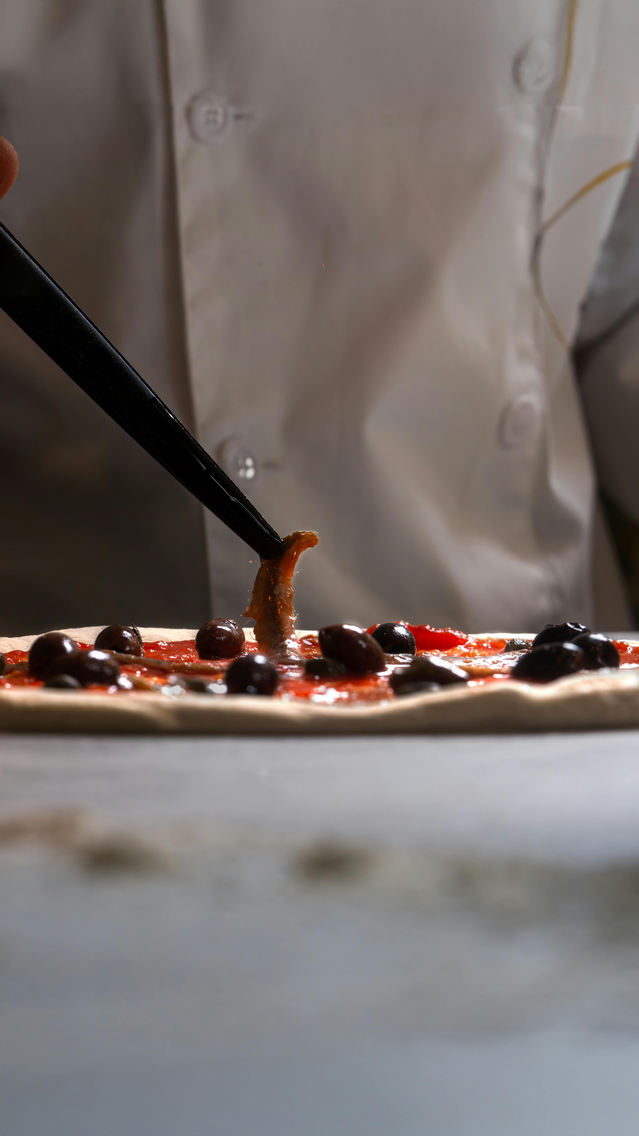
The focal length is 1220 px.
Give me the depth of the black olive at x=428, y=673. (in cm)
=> 34.4 centimetres
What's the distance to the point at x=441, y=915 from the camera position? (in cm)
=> 24.6 centimetres
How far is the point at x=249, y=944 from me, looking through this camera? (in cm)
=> 24.2 centimetres
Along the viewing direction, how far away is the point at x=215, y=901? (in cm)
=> 24.7 centimetres
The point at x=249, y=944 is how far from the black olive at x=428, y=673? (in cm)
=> 12.0 centimetres
